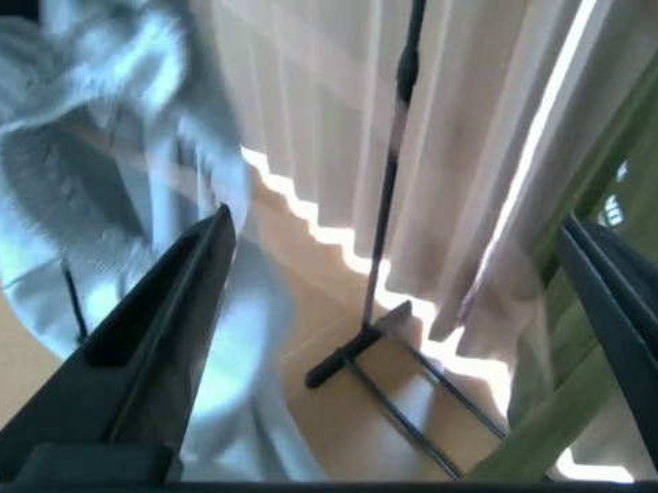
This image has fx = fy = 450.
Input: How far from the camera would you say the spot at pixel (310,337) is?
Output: approx. 127.5 cm
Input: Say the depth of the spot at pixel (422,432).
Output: approx. 109.3 cm
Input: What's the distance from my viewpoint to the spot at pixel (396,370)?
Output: approx. 119.9 cm
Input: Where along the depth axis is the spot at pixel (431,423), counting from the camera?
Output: approx. 110.4 cm
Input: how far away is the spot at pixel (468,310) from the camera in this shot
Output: approx. 113.6 cm
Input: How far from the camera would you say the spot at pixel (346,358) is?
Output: approx. 122.9 cm
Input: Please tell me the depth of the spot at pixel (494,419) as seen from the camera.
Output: approx. 109.8 cm
